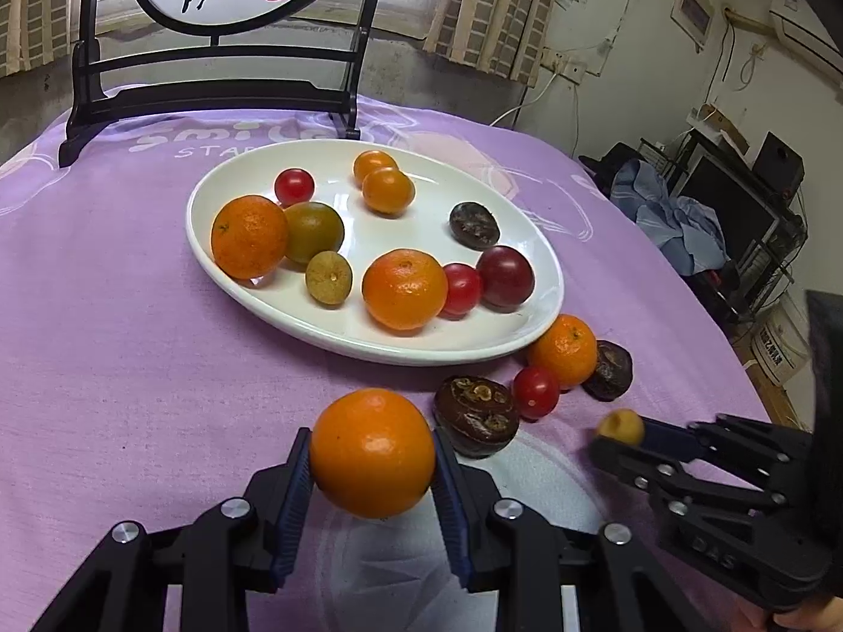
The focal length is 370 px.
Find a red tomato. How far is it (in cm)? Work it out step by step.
Position in the image: (465, 291)
Endpoints: (460, 316), (463, 264)
Span in pixels = √((463 − 460)² + (316 − 264)²) = 52 px
Actual span ≈ 3.0 cm
Depth = focal length × actual span / span in pixels = 370 × 3.0 / 52 = 21.3 cm
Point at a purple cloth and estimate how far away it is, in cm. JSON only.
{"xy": [78, 381], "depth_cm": 14.4}
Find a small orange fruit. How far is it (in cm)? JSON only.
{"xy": [249, 231], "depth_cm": 16.9}
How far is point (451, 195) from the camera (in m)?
0.310
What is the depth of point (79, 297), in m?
0.173
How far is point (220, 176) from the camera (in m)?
0.230
